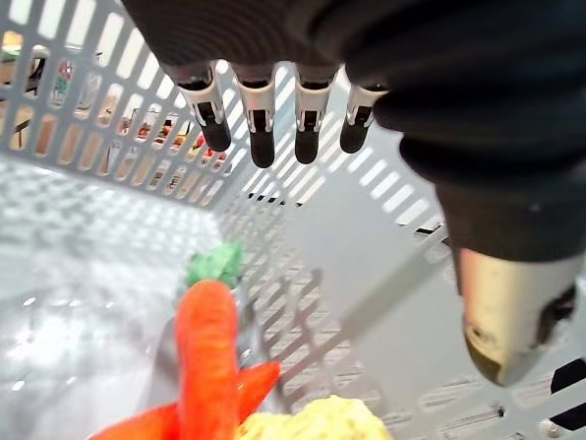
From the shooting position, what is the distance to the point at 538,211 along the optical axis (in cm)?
6.8

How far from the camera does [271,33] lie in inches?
2.68

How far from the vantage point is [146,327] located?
22.8 centimetres

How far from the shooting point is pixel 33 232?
0.224 m

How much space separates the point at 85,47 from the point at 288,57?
22.1 cm

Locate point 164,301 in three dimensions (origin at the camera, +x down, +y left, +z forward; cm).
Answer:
(6.9, 10.8, 25.0)

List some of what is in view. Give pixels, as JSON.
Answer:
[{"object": "carrot", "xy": [206, 344]}]

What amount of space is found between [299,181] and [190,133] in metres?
0.116

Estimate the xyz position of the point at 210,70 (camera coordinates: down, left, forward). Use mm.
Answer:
(-64, 35, 130)

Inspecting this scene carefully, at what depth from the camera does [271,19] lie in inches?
2.54

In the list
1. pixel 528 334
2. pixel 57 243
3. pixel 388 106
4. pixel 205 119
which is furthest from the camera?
pixel 57 243

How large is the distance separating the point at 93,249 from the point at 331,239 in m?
0.193

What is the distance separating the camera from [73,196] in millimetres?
264

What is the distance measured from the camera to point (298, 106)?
164 millimetres

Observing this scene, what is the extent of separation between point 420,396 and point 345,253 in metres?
0.097

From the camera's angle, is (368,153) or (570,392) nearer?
(570,392)

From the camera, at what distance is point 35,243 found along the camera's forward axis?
0.220m

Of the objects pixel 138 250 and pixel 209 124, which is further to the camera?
pixel 138 250
